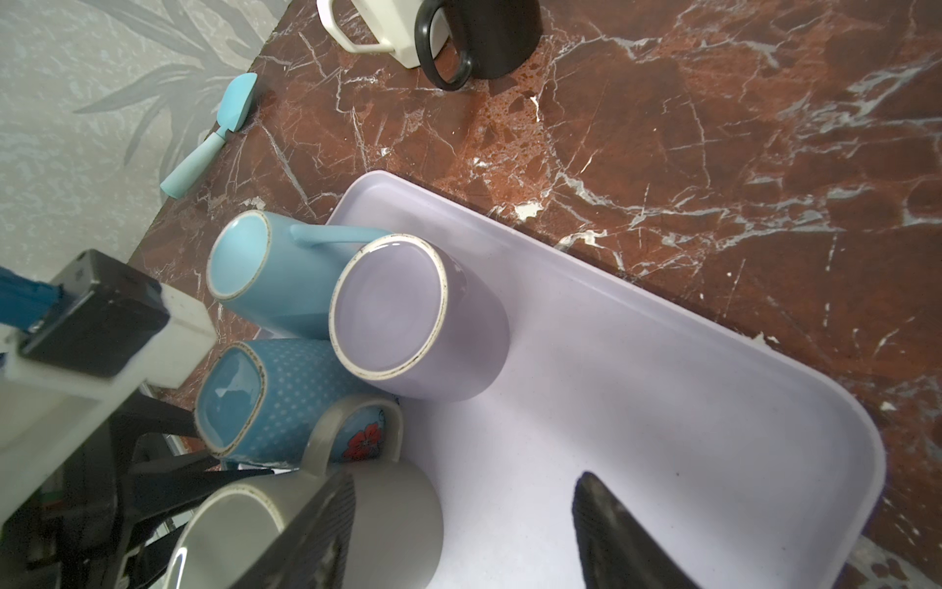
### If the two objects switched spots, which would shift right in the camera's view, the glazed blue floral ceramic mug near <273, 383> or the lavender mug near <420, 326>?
The glazed blue floral ceramic mug

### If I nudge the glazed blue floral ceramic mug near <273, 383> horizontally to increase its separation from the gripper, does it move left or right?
Left

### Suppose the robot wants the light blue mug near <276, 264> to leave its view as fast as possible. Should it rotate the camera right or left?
Right

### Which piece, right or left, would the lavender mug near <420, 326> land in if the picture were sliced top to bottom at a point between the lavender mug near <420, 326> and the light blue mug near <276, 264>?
Right

